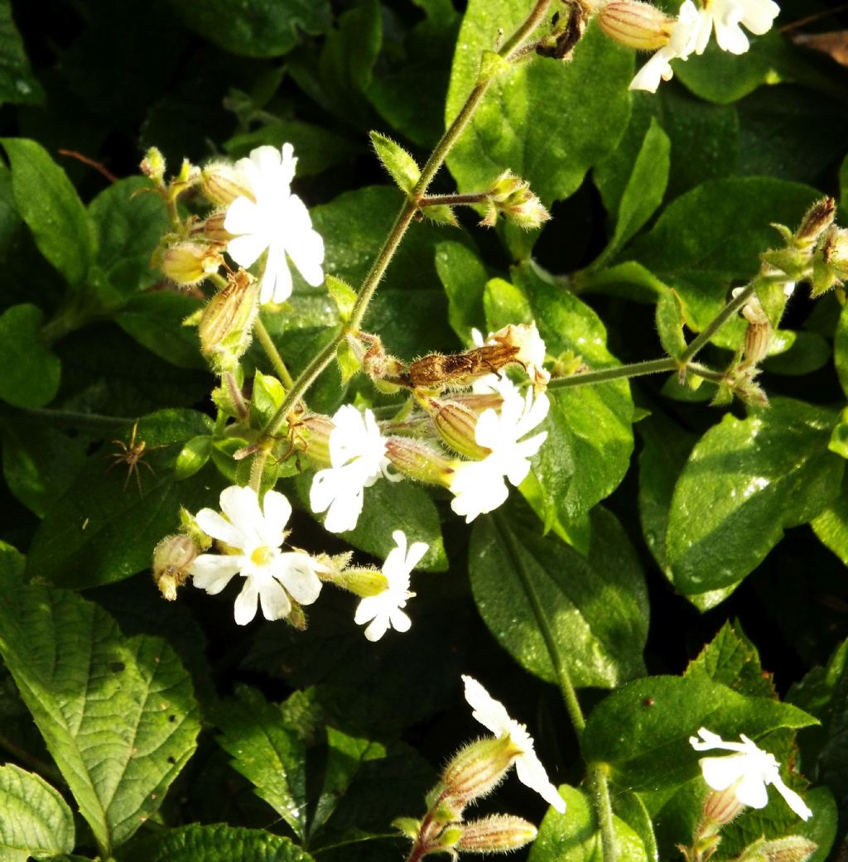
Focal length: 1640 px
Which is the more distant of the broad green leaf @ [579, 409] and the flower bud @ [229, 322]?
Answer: The broad green leaf.
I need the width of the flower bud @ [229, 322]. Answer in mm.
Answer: About 9 millimeters.
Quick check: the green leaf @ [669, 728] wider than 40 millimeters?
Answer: No.
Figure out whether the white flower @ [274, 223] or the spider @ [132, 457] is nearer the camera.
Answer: The white flower.
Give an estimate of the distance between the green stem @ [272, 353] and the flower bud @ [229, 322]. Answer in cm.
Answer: About 3.4 centimeters.
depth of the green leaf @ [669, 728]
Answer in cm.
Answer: About 34.2 centimeters.
